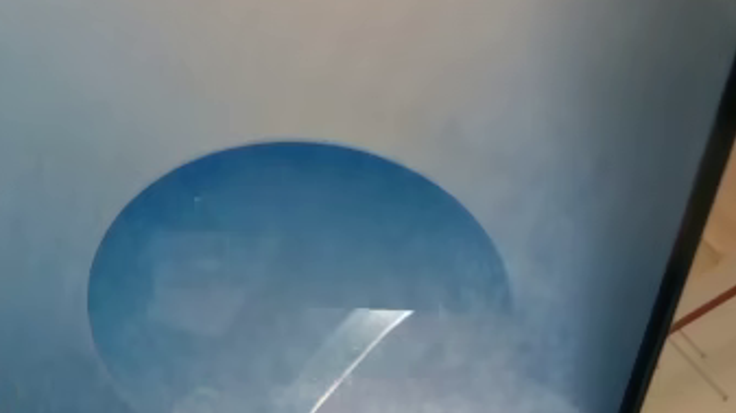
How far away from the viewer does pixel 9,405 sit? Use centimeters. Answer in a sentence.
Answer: From where the picture was taken, pixel 9,405 is about 8.0 cm away.
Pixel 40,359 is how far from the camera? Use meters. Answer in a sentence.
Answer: The camera is separated from pixel 40,359 by 0.077 m.
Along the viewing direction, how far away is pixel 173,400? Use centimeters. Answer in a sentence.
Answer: Looking through the camera, pixel 173,400 is about 8.0 cm away.
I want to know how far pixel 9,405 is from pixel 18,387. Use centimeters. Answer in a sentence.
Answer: The distance of pixel 9,405 from pixel 18,387 is about 0.3 cm.
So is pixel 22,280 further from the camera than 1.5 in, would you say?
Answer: yes
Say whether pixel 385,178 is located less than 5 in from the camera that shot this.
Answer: yes
